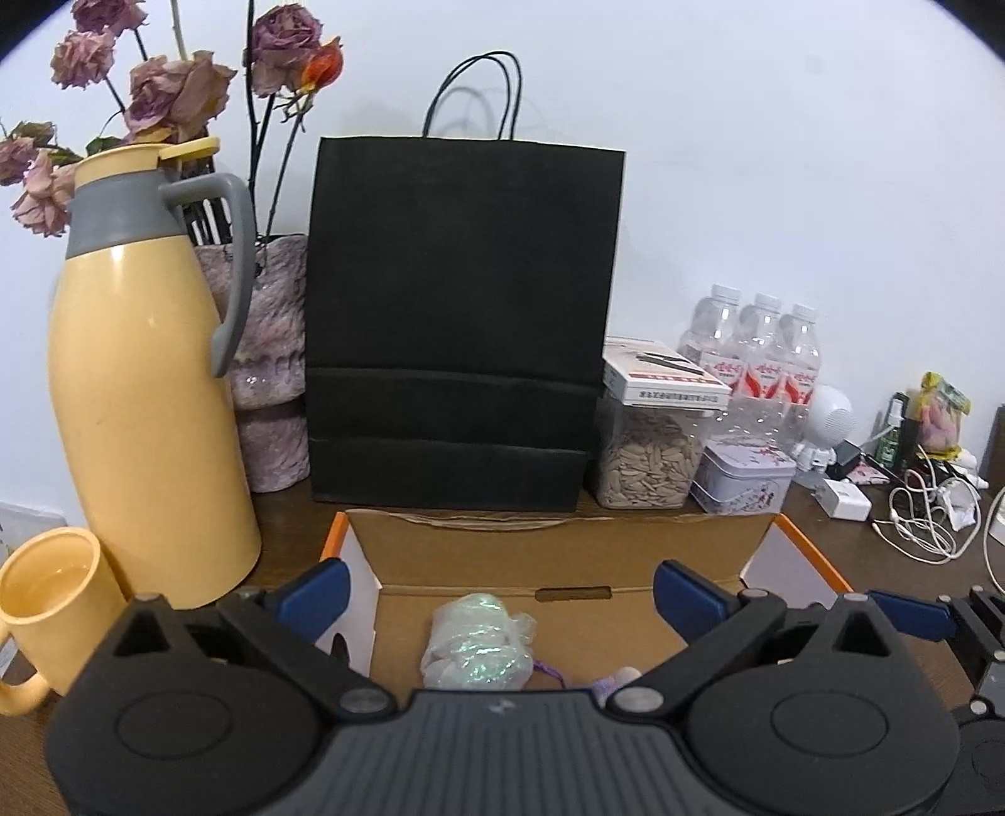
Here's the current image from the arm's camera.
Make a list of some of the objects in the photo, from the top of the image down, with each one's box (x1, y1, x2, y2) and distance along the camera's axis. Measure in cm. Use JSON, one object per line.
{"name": "yellow thermos jug", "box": [48, 137, 261, 608], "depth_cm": 20.2}
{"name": "black paper bag", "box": [306, 137, 624, 511], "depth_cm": 36.0}
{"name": "stone flower vase", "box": [195, 235, 309, 493], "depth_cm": 36.1}
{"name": "clear plastic water bottle", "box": [677, 284, 742, 386], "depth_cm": 46.8}
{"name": "clear plastic water bottle", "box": [723, 293, 790, 400], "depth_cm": 47.6}
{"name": "clear plastic water bottle", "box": [779, 304, 822, 405], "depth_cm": 47.5}
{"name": "clear sunflower seed container", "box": [589, 337, 730, 509], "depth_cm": 40.2}
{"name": "white power adapter", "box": [813, 480, 872, 522], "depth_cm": 44.6}
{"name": "open cardboard box", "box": [317, 510, 850, 702], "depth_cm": 33.4}
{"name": "iridescent plastic wrapped item", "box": [420, 593, 536, 692], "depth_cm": 23.1}

